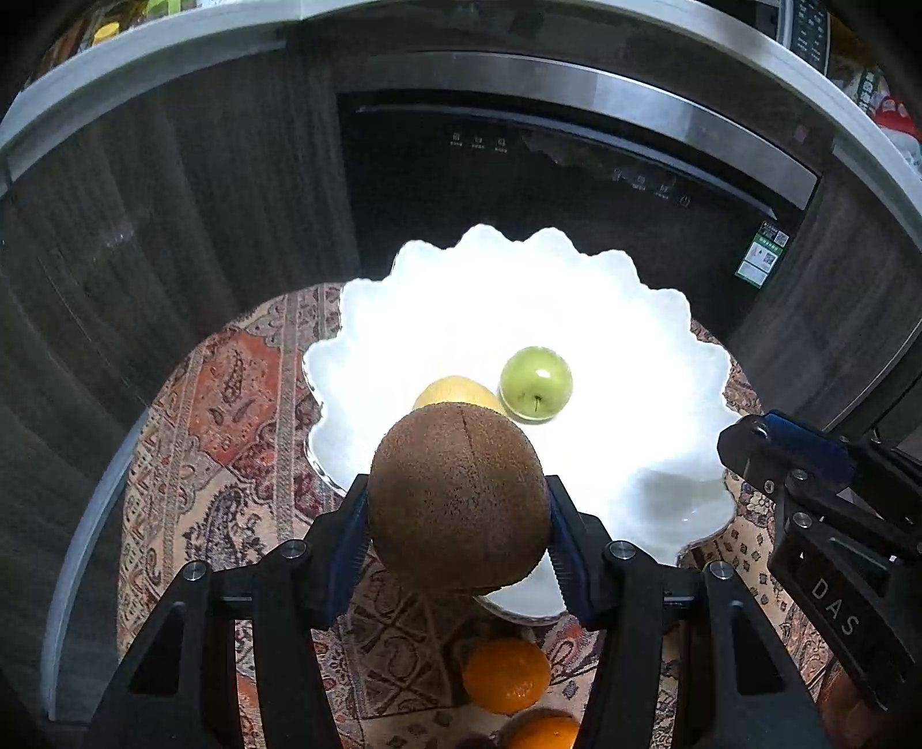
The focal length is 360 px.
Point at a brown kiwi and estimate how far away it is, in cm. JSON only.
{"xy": [458, 498], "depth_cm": 8.6}
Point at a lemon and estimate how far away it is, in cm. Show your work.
Location: (454, 391)
Edge pixels: (421, 392), (497, 397)
Apparent span = √((497 − 421)² + (397 − 392)²) = 76 px
Physical span ≈ 4.2 cm
Depth = focal length × physical span ÷ apparent span = 360 × 4.2 ÷ 76 = 19.9 cm
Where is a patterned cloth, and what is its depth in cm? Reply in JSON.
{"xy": [231, 403], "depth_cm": 25.3}
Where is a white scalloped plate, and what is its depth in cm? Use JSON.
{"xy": [634, 345], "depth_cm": 26.5}
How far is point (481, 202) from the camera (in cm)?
40.7
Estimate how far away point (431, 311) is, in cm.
27.0
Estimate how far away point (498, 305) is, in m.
0.287
